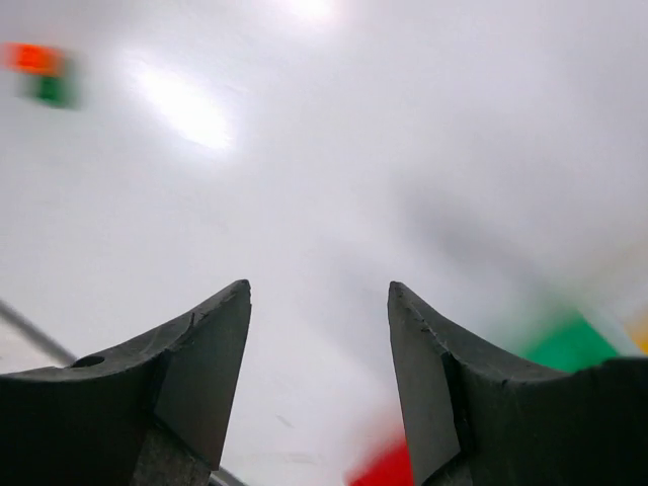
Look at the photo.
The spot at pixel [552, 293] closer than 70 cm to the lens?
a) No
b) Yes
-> b
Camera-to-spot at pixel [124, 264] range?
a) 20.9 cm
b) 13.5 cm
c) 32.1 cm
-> c
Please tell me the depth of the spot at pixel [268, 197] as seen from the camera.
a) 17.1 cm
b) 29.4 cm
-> b
